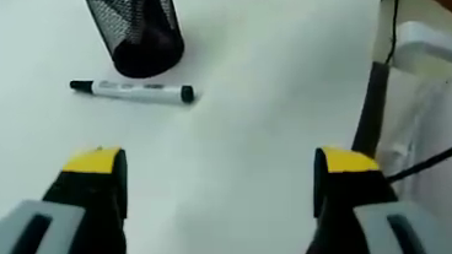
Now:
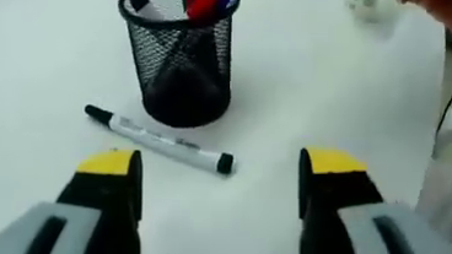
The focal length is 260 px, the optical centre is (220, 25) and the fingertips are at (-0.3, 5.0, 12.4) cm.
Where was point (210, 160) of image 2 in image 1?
[174, 93]
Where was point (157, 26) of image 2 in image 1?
out of view
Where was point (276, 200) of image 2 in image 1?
[236, 121]
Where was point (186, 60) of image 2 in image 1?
[139, 21]
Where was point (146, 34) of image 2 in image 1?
[104, 7]
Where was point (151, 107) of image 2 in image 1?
[122, 66]
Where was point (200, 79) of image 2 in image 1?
[154, 33]
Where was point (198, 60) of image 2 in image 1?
[150, 19]
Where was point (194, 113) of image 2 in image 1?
[156, 62]
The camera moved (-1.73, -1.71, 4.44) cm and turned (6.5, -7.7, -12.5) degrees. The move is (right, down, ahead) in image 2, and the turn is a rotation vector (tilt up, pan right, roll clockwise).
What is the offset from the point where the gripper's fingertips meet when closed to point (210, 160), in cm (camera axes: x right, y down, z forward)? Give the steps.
Match in image 1: (174, 93)
Lens distortion: too large to triangulate
Estimated depth ≈ 15.8 cm
Right of the camera ≈ -0.6 cm
Down from the camera ≈ 9.0 cm
From the fingertips = (right, down, depth) − fingertips = (-0.6, 9.0, 15.8) − (-0.3, 5.0, 12.4) = (-0.3, 4.0, 3.4) cm
Would closing now pinch that exact spot? no
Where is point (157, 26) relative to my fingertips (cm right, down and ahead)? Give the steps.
Match in image 1: out of view, so can't triangulate
Estimated depth ≈ 15.1 cm
Right of the camera = (x − centre x) × depth ÷ focal length = (157 − 220) × 15.1 ÷ 260 = -3.7 cm
Down from the camera = (y − centre y) × depth ÷ focal length = (26 − 25) × 15.1 ÷ 260 = 0.1 cm
From the fingertips = (right, down, depth) − fingertips = (-3.7, 0.1, 15.1) − (-0.3, 5.0, 12.4) = (-3.4, -4.9, 2.7) cm
Would closing now pinch that exact spot? no
